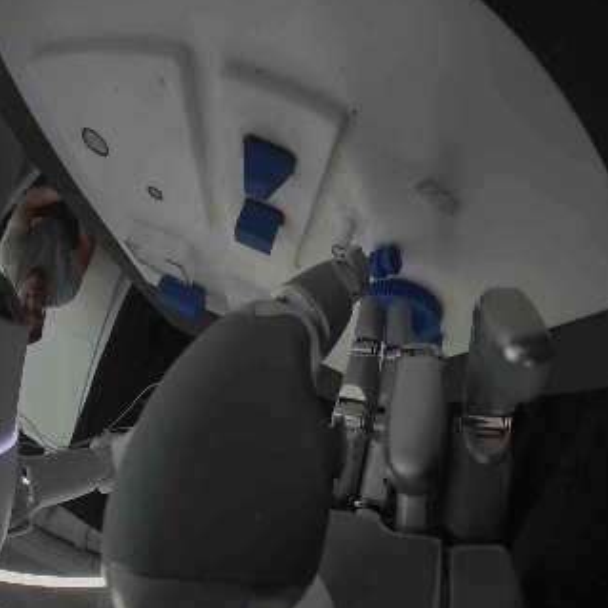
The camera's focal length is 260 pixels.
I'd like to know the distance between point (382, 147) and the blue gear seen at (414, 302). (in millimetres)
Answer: 86 mm
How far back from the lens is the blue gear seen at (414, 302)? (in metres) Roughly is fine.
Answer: 0.16 m
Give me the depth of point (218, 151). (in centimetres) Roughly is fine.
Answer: 13 cm
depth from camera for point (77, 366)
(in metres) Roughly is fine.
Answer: 1.17 m
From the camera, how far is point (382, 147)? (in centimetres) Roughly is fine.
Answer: 10 cm
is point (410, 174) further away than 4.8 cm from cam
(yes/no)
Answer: yes
